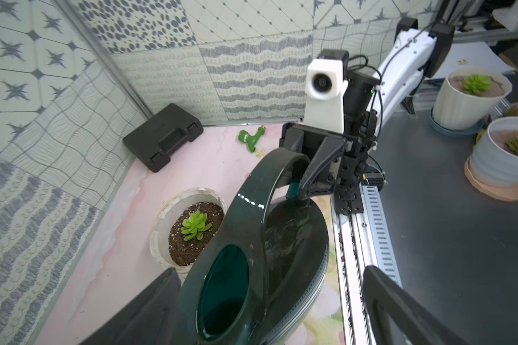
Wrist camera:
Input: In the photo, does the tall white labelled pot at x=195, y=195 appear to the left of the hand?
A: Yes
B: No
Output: A: Yes
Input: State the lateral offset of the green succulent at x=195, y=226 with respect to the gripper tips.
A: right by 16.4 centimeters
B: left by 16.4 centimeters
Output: B: left by 16.4 centimeters
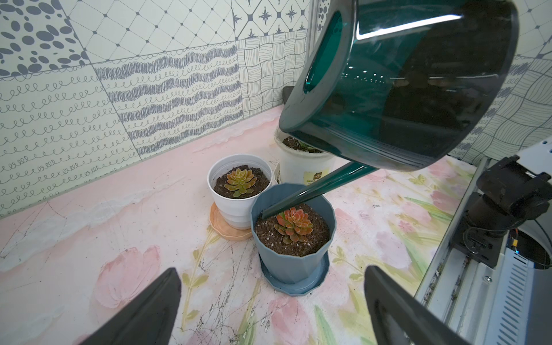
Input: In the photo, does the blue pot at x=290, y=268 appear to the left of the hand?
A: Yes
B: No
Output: B: No
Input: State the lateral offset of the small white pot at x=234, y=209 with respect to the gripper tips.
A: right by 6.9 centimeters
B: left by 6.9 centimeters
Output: B: left by 6.9 centimeters
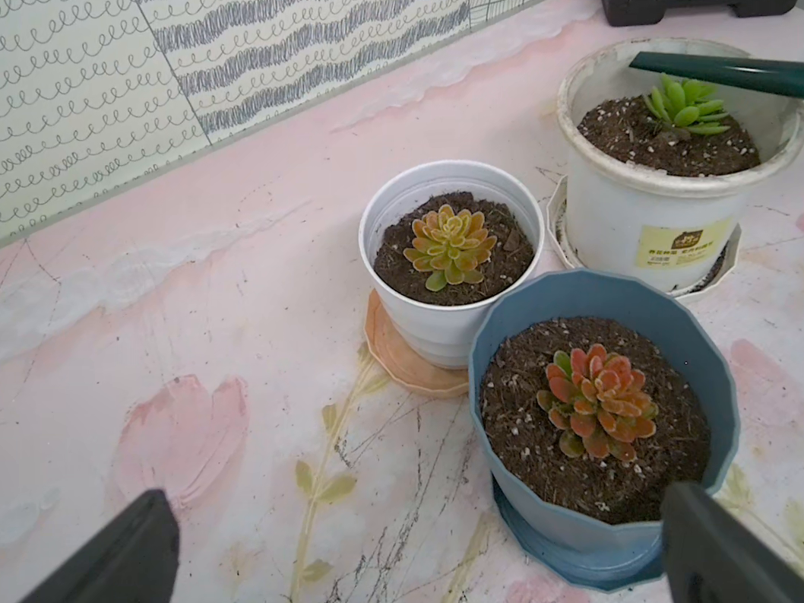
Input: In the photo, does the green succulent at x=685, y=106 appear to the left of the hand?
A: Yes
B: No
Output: B: No
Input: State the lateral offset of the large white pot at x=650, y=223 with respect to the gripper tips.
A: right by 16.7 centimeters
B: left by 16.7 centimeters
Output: A: right by 16.7 centimeters
